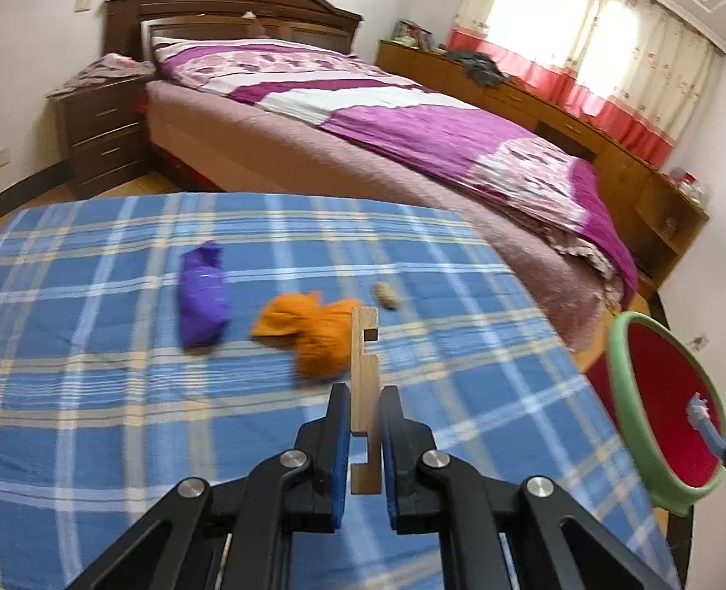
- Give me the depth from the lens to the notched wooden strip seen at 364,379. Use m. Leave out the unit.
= 0.123
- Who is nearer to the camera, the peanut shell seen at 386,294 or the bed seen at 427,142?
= peanut shell
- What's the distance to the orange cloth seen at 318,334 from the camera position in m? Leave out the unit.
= 0.190
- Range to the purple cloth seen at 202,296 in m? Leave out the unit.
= 0.190
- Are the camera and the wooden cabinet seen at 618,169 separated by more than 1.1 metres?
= yes
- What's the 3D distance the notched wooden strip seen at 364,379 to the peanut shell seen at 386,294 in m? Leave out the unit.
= 0.138
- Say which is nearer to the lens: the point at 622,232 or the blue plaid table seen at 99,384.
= blue plaid table seen at 99,384
